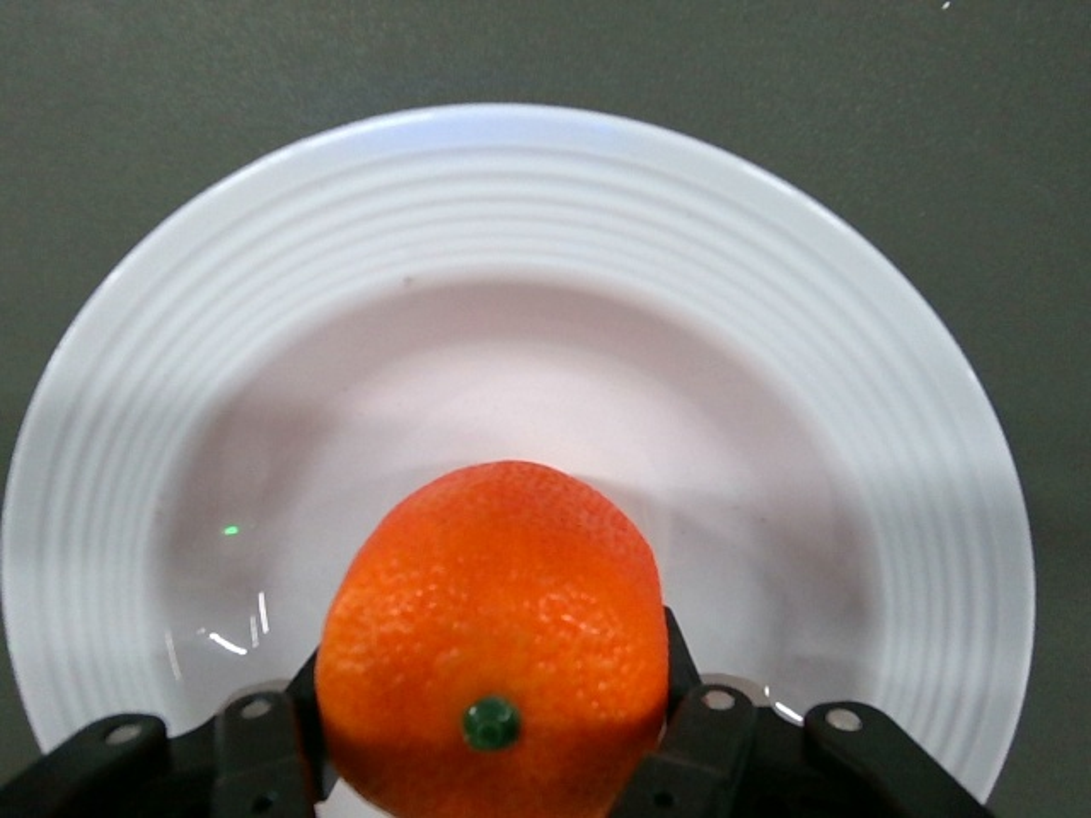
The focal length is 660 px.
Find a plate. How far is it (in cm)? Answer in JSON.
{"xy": [853, 339], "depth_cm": 13.6}
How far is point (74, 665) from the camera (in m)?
0.15
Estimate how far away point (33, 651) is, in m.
0.15
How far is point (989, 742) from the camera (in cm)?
14.2
